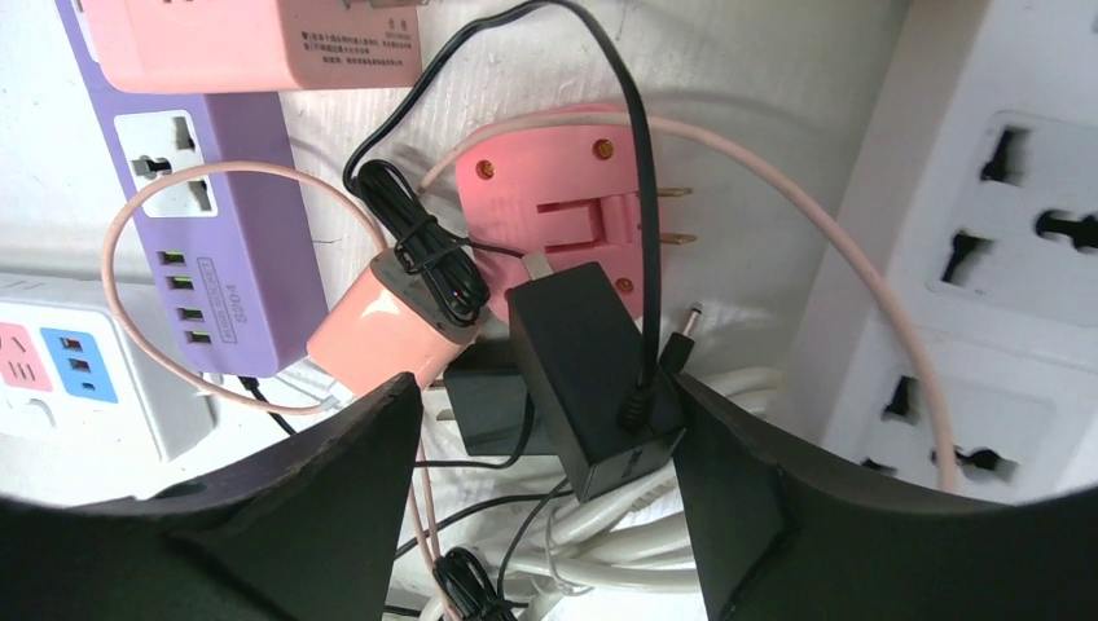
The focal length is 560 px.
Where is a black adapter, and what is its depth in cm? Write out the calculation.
Pixel: (574, 330)
Edges: (548, 276), (641, 477)
Size in pixels = sqrt((641 - 548)^2 + (477 - 276)^2) = 221 px
Real size ≈ 5.2 cm
Depth = focal length * real size / size in pixels = 560 * 5.2 / 221 = 13.2 cm
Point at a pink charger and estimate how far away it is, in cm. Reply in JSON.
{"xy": [547, 177], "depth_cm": 15.9}
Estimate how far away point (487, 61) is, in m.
0.169
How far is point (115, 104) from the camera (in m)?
0.178
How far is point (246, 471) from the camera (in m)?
0.083
